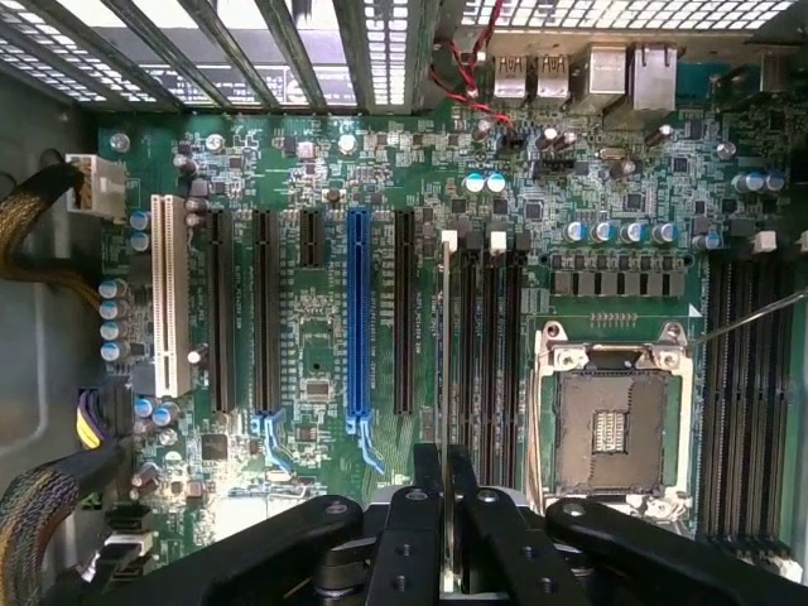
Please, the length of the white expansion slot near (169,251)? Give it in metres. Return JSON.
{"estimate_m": 0.085}
